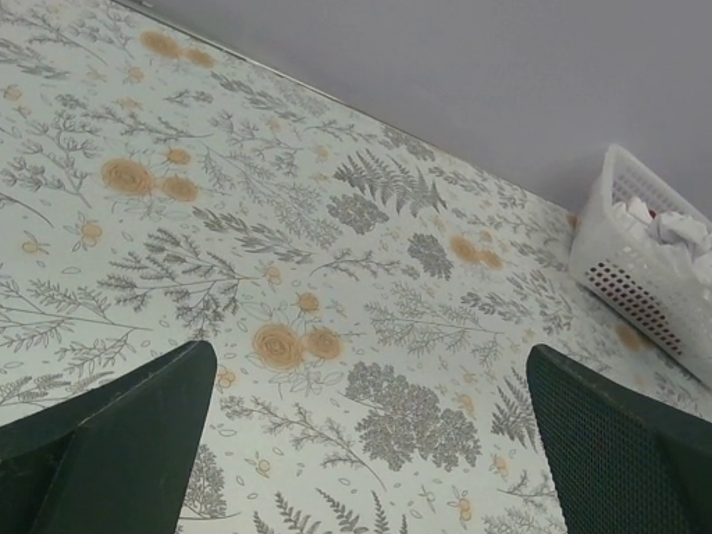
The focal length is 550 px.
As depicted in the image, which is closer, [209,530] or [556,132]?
[209,530]

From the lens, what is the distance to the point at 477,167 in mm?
765

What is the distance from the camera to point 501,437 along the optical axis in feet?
1.541

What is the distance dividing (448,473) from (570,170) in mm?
575

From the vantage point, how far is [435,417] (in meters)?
0.446

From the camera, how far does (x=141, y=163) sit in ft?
1.497

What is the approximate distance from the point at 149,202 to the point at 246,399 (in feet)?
0.585

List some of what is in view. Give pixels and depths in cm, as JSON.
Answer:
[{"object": "basket", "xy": [661, 292], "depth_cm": 64.0}]

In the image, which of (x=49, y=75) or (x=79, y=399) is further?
(x=49, y=75)

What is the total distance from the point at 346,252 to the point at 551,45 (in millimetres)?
404

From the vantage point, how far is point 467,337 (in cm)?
52.9

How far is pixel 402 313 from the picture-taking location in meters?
0.502

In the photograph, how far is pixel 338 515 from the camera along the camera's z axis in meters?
0.353

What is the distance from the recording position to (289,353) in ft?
1.355

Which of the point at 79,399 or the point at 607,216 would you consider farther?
the point at 607,216

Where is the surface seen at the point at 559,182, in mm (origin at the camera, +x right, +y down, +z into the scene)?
(318, -131, 846)

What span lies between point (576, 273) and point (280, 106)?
0.424 m

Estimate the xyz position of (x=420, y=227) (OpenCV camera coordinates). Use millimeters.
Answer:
(72, -43, 603)
